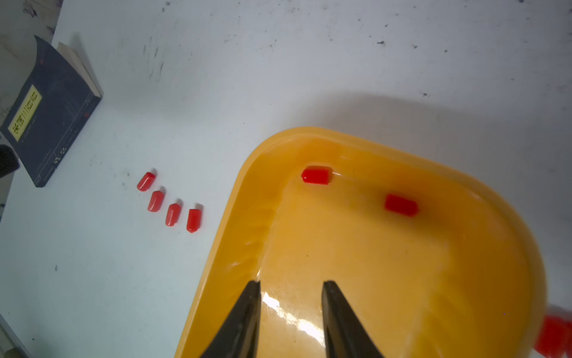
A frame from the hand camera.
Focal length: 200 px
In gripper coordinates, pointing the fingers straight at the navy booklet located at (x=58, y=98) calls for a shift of 33.4 centimetres left and 5.4 centimetres up.
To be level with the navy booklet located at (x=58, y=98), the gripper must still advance 24.2 centimetres.
